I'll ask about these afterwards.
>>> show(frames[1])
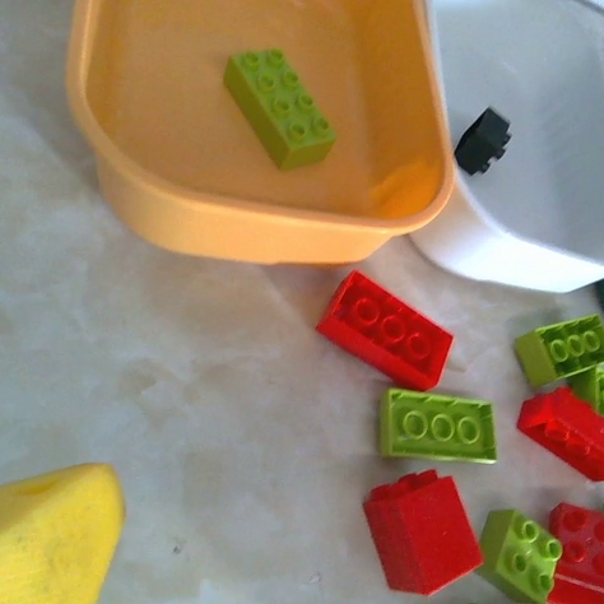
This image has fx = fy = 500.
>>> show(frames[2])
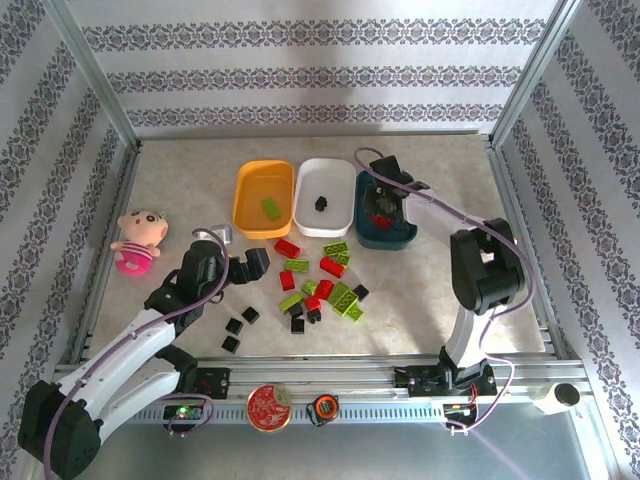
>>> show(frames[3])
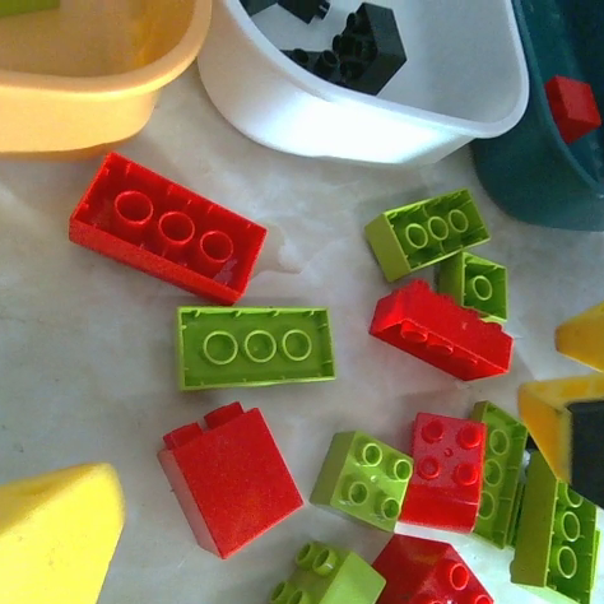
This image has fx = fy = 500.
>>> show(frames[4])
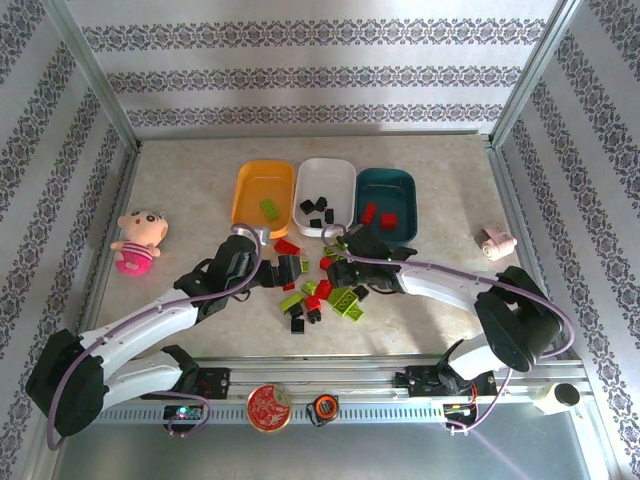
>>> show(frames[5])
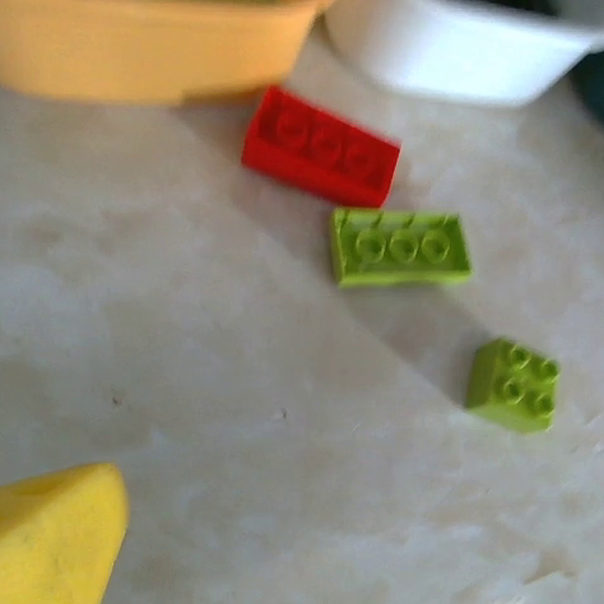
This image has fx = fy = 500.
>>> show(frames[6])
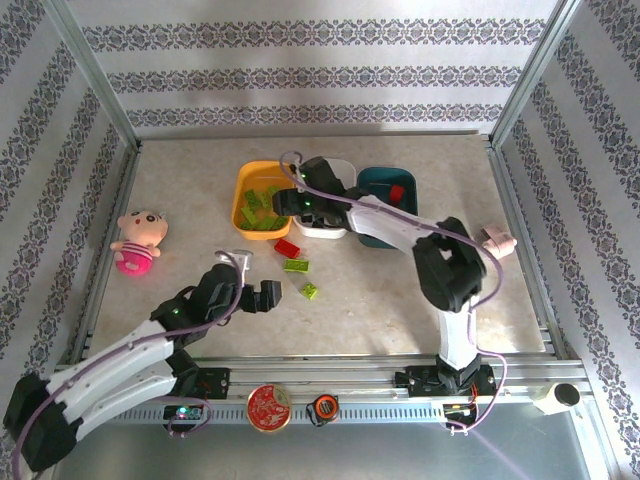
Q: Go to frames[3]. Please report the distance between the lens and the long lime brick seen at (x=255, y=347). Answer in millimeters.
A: Maybe 203 mm.
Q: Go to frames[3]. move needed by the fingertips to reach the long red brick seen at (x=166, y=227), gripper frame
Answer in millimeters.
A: You'd move 78 mm to the left, 17 mm up and 113 mm forward.
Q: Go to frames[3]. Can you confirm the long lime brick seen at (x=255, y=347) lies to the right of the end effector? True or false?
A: false
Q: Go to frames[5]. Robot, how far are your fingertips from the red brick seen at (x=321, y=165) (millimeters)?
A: Roughly 157 mm.
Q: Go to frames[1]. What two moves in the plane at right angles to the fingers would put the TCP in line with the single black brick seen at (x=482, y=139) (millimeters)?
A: Approximately 72 mm to the right and 29 mm up.
